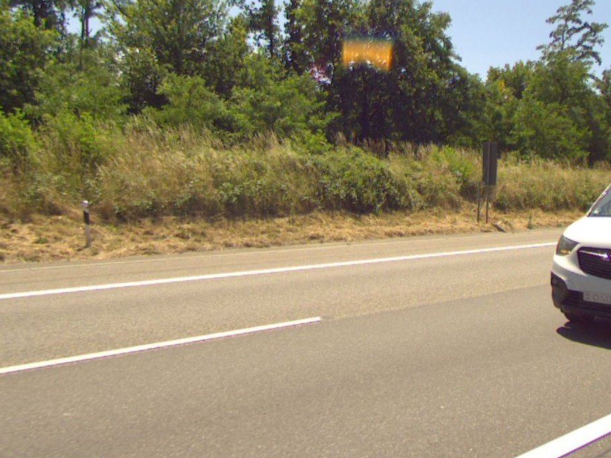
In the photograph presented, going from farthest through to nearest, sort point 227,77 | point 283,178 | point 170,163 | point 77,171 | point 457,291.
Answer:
point 227,77
point 283,178
point 170,163
point 77,171
point 457,291

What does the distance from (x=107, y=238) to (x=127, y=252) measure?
3.03ft

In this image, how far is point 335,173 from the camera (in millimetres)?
21566

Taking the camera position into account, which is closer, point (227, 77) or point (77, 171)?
point (77, 171)

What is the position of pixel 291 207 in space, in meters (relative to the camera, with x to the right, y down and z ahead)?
(-0.40, -0.62, 19.78)

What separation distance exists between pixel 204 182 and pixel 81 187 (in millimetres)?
3199

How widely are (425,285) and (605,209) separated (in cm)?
288

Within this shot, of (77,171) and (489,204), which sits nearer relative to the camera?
(77,171)

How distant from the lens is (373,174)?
73.4 ft

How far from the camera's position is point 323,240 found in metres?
17.6

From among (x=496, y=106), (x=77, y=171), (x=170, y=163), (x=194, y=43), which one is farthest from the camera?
(x=496, y=106)

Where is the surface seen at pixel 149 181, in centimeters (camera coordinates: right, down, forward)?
(-397, -117, 1721)

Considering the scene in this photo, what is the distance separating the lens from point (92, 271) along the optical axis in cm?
1173

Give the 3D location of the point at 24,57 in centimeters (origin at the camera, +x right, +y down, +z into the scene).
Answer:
(-1051, -619, 2508)

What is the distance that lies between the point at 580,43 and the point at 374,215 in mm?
40569

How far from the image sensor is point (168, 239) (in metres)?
15.4

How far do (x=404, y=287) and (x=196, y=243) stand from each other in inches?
276

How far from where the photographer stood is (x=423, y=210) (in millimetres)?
22906

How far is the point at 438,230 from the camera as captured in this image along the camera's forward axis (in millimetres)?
20849

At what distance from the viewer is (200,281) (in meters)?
10.5

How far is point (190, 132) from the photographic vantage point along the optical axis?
20240 millimetres

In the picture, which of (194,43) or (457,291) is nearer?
(457,291)

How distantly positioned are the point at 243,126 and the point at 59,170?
12.2 meters
